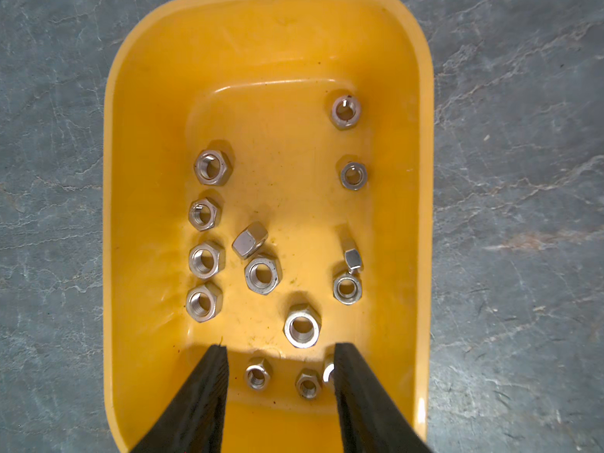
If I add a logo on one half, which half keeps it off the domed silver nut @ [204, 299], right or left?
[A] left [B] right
B

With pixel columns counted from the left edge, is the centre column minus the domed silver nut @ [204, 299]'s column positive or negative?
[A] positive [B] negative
A

